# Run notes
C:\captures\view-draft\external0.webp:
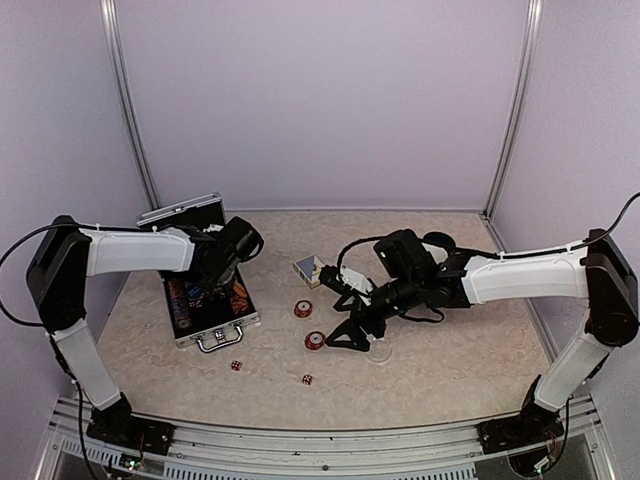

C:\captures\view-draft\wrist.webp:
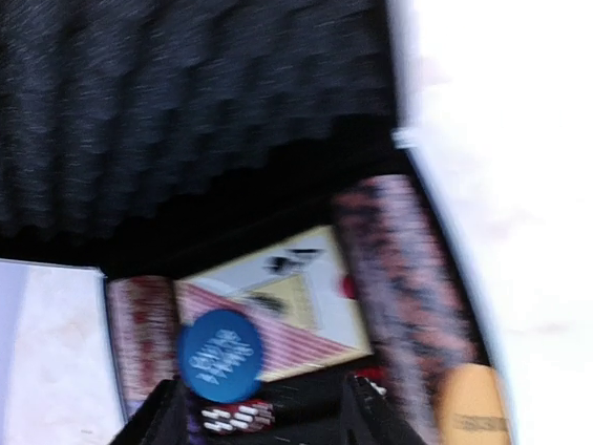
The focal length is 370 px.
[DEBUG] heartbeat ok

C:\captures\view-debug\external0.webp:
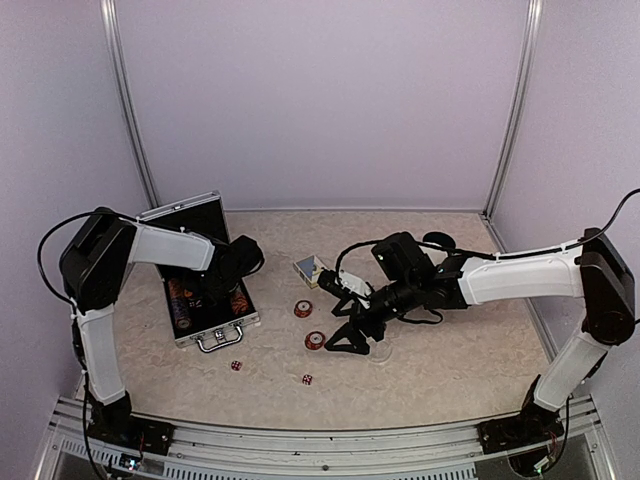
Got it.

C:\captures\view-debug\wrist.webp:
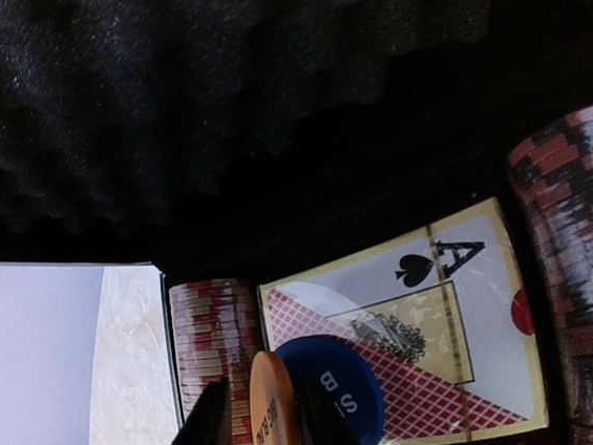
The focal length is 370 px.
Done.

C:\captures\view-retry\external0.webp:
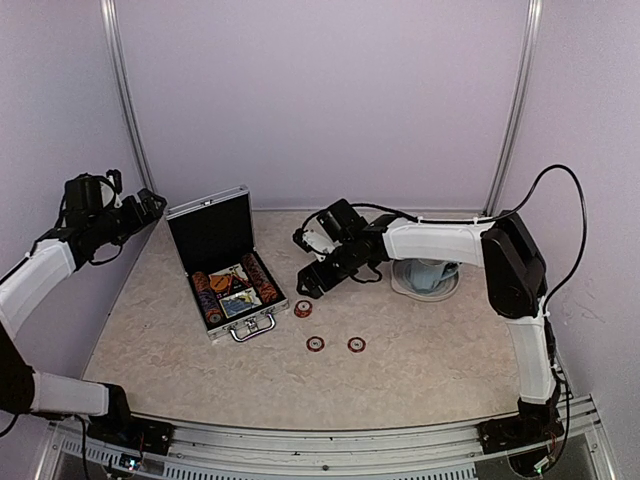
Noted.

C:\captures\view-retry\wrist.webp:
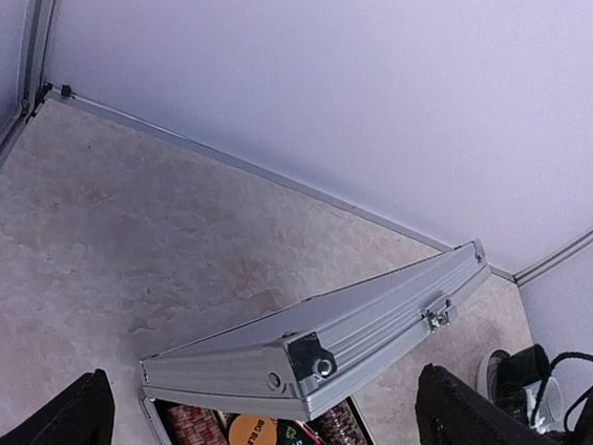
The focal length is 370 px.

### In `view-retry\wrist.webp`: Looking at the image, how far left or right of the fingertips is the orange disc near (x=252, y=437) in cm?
0.6 cm to the left

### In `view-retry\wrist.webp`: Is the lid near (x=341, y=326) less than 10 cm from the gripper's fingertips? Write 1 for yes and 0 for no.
1

